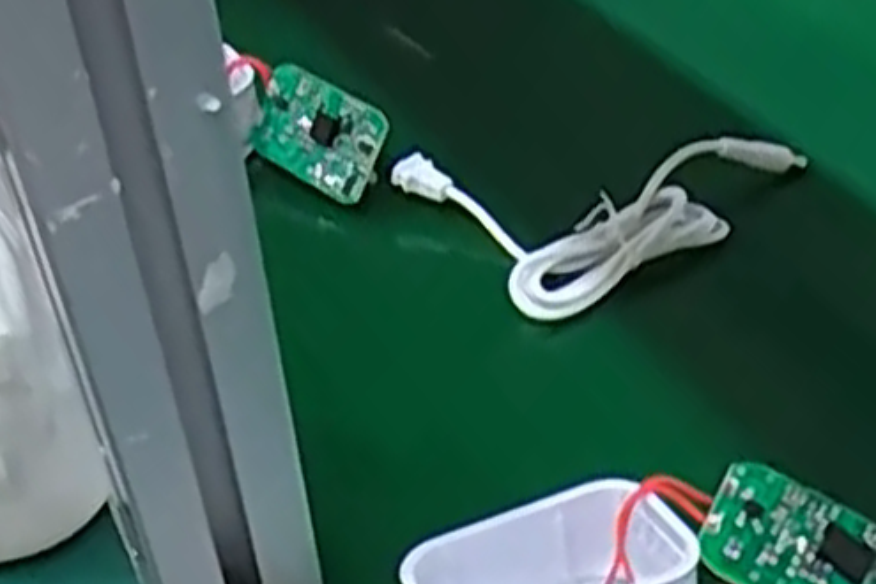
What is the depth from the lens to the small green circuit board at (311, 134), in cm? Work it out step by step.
Opposite edges: (262, 103), (375, 164)
True size across the line of sight: about 5.1 cm
Size in pixels = sqrt((375 - 262)^2 + (164 - 103)^2) = 128 px
Focal length: about 1260 px
Distance from the camera = focal length * true size / size in pixels = 1260 * 5.1 / 128 = 50.2 cm
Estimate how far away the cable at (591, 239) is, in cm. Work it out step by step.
Opposite edges: (391, 184), (806, 163)
True size across the line of sight: about 15.9 cm
Size in pixels = sqrt((806 - 391)^2 + (184 - 163)^2) = 416 px
Distance from the camera = focal length * true size / size in pixels = 1260 * 15.9 / 416 = 48.2 cm
